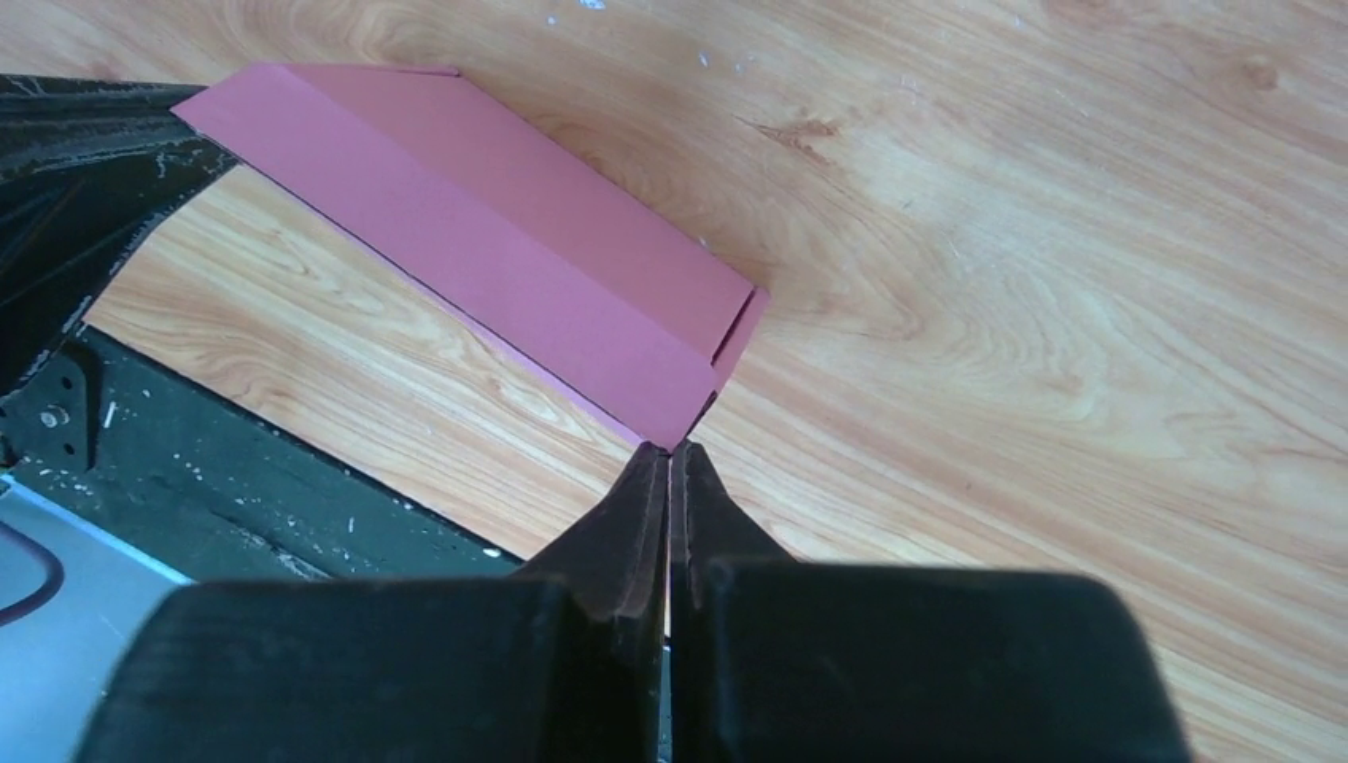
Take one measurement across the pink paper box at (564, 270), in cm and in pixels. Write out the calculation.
Real size ≈ 12.1 cm
Endpoints: (275, 63), (723, 383)
Size in the image = √((723 − 275)² + (383 − 63)²) = 551 px
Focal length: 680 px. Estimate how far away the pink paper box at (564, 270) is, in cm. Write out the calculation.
Depth = focal length × real size ÷ size in the image = 680 × 12.1 ÷ 551 = 14.9 cm
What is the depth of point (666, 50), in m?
0.201
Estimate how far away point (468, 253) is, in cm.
14.3
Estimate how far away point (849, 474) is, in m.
0.238
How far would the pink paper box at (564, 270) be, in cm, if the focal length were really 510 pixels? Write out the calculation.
Depth = focal length × real size ÷ size in the image = 510 × 12.1 ÷ 551 = 11.2 cm
